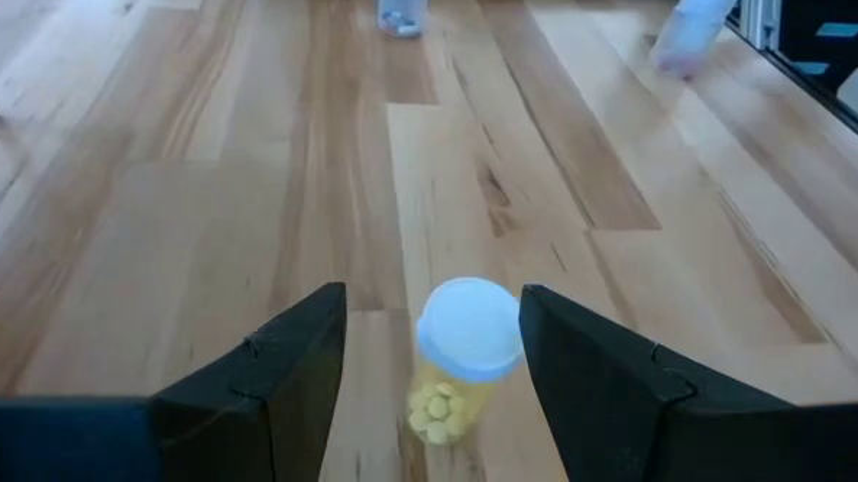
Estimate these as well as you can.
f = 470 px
In the end effector's own frame, reaching the yellowish bottle takes a move of 1 cm right, 1 cm down and 0 cm forward.
